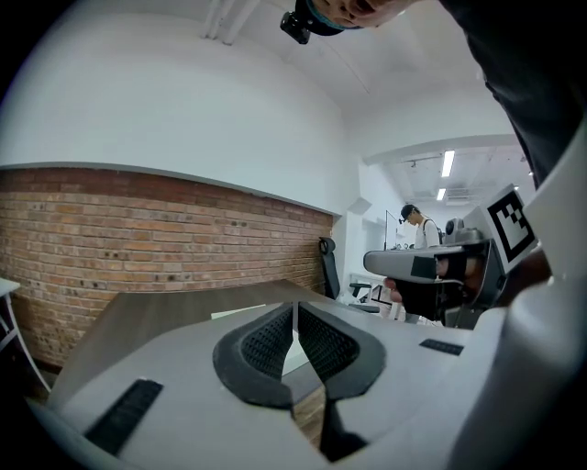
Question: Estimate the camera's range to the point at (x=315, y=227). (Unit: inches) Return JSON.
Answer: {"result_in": 57.0}

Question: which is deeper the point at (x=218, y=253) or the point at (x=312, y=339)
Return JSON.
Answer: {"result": "point at (x=218, y=253)"}

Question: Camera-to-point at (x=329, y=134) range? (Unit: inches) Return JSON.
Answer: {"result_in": 55.7}

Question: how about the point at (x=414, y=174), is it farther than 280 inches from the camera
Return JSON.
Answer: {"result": false}

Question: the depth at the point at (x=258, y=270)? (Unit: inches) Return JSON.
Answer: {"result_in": 39.9}

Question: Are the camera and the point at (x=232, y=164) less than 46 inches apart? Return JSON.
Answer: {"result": true}

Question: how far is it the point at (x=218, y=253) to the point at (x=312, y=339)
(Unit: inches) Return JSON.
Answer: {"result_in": 35.6}

